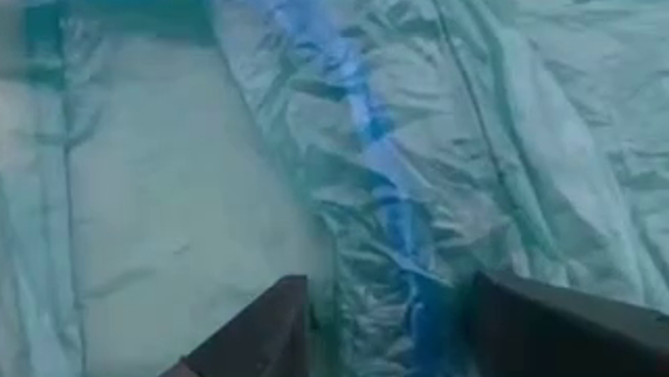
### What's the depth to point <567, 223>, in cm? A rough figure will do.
11

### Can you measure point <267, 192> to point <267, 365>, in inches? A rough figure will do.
2

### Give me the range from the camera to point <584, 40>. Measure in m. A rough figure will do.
0.12

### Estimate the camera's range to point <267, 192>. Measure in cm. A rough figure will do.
12

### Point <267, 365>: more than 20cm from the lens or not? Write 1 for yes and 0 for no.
0

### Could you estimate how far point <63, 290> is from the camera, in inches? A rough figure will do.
4

